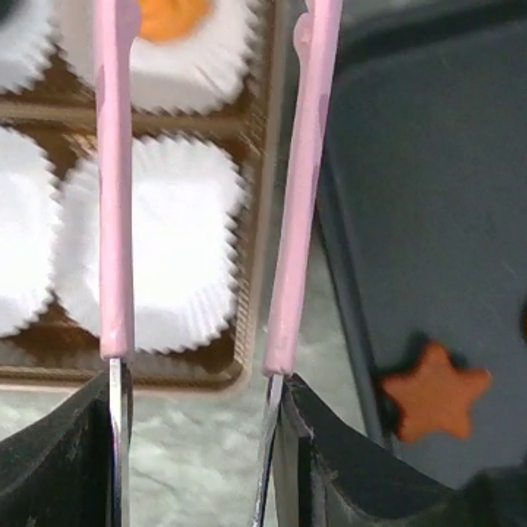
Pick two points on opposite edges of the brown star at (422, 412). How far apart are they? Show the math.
Real size ≈ 4.3 cm
Edge pixels: (406, 443), (450, 363)
Apparent size = √((450 - 406)² + (443 - 363)²) = 91 px
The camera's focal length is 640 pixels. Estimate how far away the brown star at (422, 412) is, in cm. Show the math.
Depth = focal length · real size / apparent size = 640 · 4.3 / 91 = 30.2 cm
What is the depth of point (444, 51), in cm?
27.1
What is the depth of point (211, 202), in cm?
25.3
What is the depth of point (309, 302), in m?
0.29
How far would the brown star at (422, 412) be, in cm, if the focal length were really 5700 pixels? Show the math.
Depth = focal length · real size / apparent size = 5700 · 4.3 / 91 = 269.3 cm
